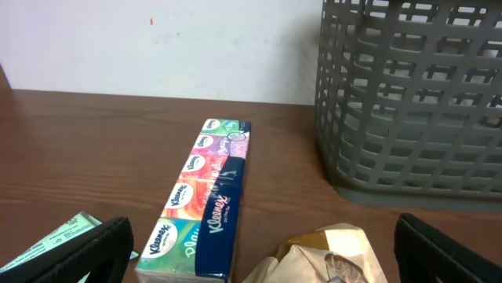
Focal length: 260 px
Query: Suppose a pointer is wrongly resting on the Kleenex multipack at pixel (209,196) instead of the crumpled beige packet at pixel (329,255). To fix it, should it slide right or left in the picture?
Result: right
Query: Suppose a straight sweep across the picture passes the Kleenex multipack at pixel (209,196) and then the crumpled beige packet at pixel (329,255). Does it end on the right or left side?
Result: right
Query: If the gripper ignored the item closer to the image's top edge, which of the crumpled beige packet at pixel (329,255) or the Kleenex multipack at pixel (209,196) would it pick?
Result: the crumpled beige packet
